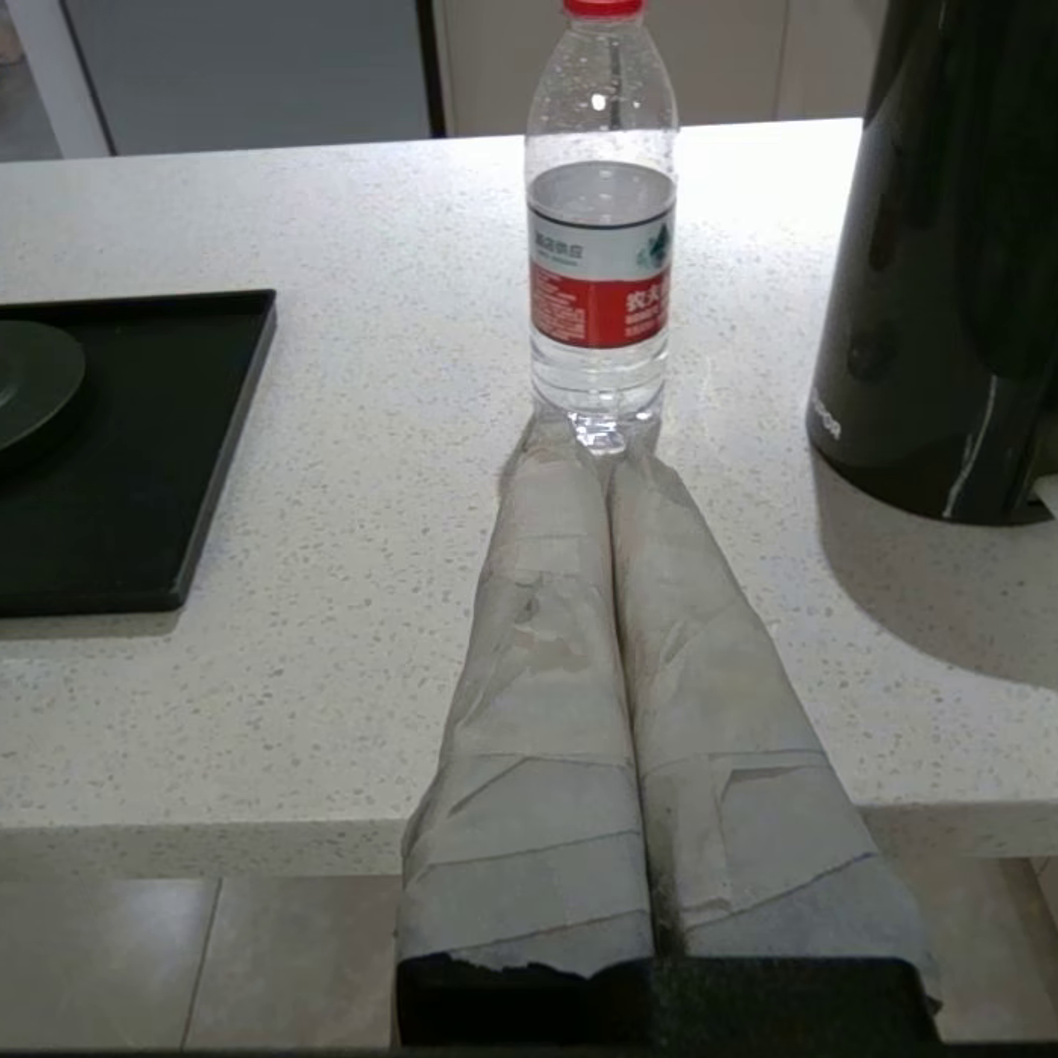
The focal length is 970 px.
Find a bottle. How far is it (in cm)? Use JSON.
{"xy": [606, 100], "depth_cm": 35.6}
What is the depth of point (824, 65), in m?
1.729
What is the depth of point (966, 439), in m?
0.381
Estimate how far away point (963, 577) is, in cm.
39.0
